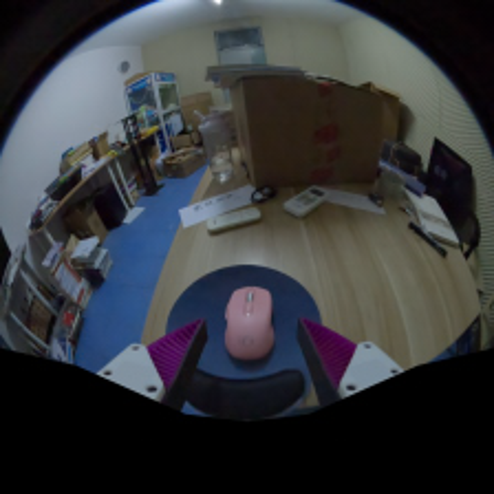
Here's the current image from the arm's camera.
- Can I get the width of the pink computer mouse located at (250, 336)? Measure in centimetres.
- Just about 5.2 centimetres.
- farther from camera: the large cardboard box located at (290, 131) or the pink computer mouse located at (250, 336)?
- It would be the large cardboard box.
